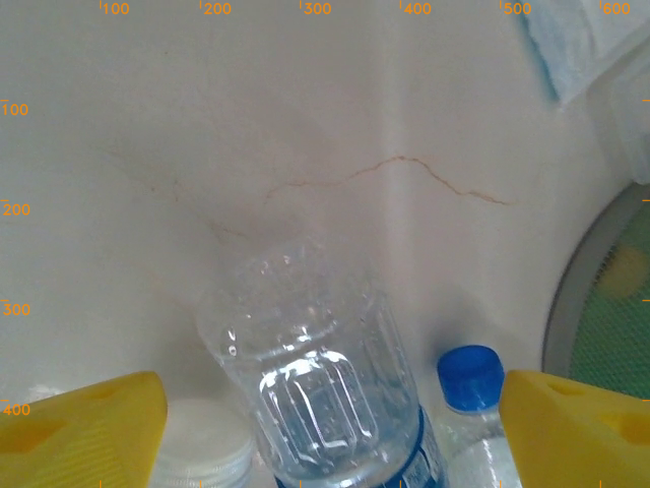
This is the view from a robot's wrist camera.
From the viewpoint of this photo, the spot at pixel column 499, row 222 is 20.5 centimetres away.
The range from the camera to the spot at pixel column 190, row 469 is 12.7 centimetres.
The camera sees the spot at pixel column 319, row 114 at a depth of 16.1 centimetres.
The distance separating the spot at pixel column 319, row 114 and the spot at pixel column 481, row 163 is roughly 8.7 centimetres.
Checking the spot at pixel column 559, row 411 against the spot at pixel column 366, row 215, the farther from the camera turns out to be the spot at pixel column 366, row 215.
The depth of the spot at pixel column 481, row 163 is 19.4 centimetres.
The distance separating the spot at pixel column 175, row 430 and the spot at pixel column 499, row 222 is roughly 17.4 centimetres.
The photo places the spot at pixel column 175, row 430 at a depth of 13.5 centimetres.
